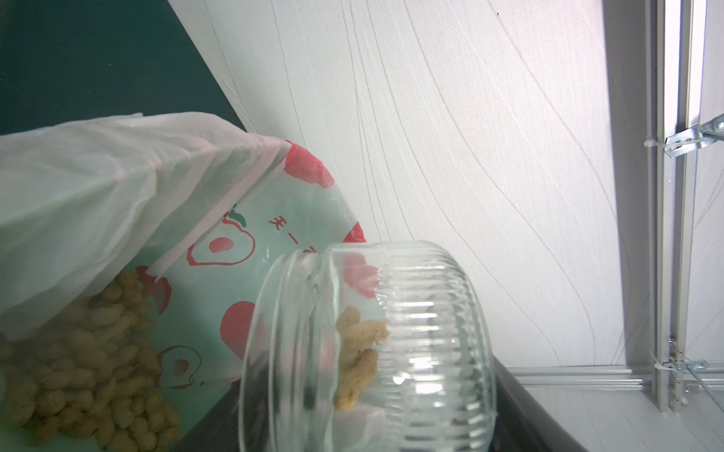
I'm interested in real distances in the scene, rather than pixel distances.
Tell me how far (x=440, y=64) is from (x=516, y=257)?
1.170 ft

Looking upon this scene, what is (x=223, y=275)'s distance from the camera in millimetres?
225

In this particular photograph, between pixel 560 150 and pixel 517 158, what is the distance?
5.5 centimetres

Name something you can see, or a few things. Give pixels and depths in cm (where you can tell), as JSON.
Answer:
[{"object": "pale pink translucent bag", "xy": [98, 203], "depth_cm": 8.2}, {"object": "glass jar", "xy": [411, 332]}, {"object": "peanuts", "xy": [89, 376], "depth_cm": 18.7}]

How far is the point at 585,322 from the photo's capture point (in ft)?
1.725

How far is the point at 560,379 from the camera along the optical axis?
0.614 m

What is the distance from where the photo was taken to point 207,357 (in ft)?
0.773

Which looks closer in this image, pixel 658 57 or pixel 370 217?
pixel 658 57

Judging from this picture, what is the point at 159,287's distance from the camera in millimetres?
227

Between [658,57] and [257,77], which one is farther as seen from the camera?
[257,77]

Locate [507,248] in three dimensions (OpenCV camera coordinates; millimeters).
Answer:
(263, 50, 490)

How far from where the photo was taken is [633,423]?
53.0 cm

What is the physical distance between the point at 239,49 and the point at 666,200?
65.1cm

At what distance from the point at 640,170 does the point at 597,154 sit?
2.29 inches

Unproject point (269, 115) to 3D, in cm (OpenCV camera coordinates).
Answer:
(-18.4, -17.8, 45.9)

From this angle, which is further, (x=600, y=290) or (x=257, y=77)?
(x=600, y=290)

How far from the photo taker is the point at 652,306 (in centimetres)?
41.6

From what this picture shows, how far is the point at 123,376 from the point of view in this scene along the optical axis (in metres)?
0.212
